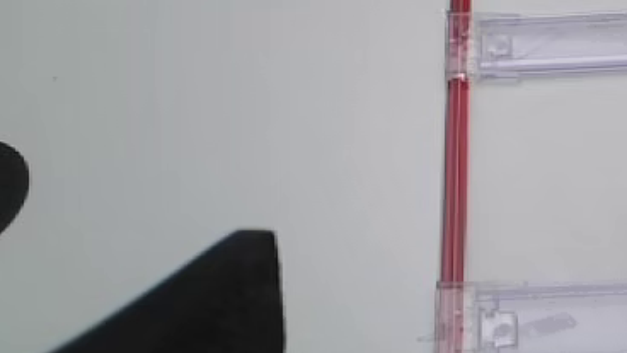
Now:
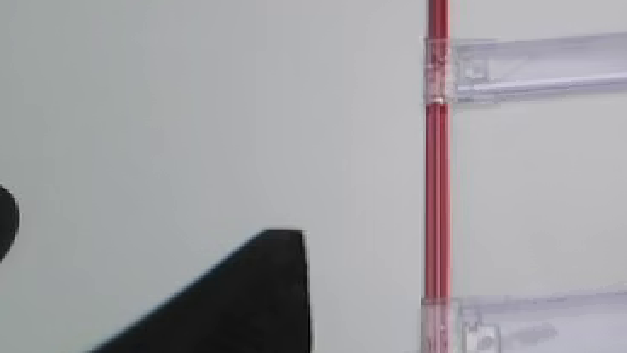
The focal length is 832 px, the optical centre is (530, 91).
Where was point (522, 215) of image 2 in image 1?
[542, 200]
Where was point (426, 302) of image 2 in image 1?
[442, 286]
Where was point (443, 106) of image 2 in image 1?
[465, 82]
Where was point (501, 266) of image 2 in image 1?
[520, 252]
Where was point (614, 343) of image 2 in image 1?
out of view
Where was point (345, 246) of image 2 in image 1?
[358, 226]
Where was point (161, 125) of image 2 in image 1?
[172, 94]
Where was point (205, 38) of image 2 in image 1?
[219, 6]
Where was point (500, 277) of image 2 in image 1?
[518, 263]
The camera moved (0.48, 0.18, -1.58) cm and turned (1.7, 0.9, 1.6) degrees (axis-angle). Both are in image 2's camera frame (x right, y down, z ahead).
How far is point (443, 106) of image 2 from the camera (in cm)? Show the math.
Match in image 1: (465, 82)
Lens distortion: small
Corrected for the turn = (465, 82) rotated by (-1.7, -0.9, -1.6) degrees = (452, 109)
Disparity in x = 452 - 443 = 9 px, too small to triangulate
Estimated depth ≈ 41.7 cm
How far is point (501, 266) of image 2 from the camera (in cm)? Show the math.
Match in image 1: (520, 252)
Lens distortion: small
Corrected for the turn = (520, 252) rotated by (-1.7, -0.9, -1.6) degrees = (512, 278)
Disparity in y = 278 - 266 = 12 px
Pixels from centre = 278 - 91 = 187 px
Depth = (focal length * move down - pixels from centre * move ahead) / disparity = (832 * 0.18 - 187 * (-1.58)) / 12 = (149.76 - (-295.46)) / 12 = 445.22 / 12 = 37.1 cm
